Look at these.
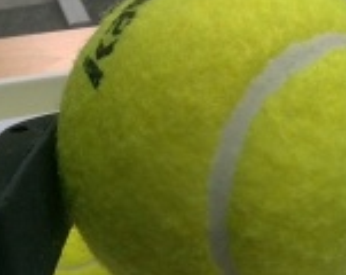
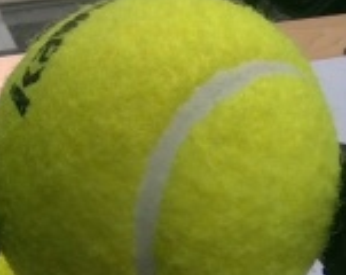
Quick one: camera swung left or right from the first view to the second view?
Right.
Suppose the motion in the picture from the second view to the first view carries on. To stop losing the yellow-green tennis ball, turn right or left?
Right.
